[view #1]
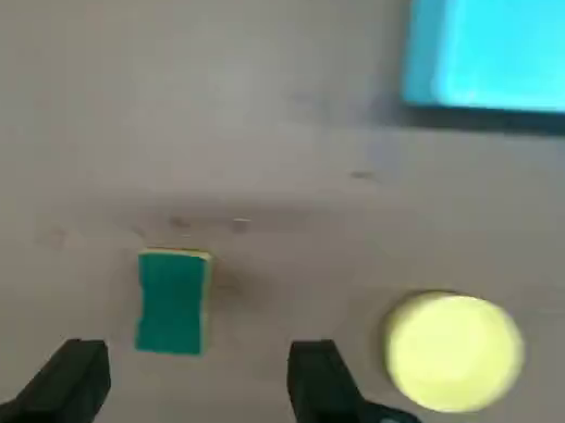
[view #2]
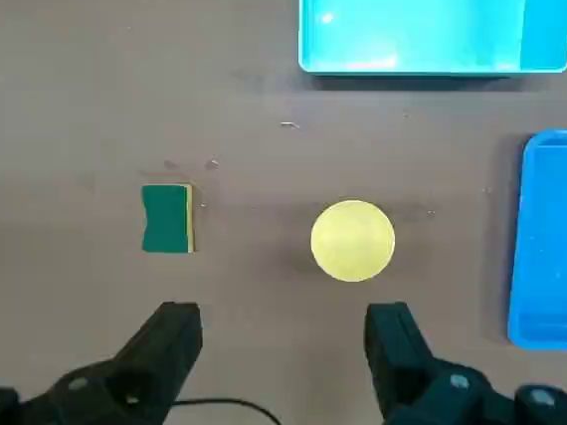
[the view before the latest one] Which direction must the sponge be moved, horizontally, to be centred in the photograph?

right

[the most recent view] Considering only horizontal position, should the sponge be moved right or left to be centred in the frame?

right

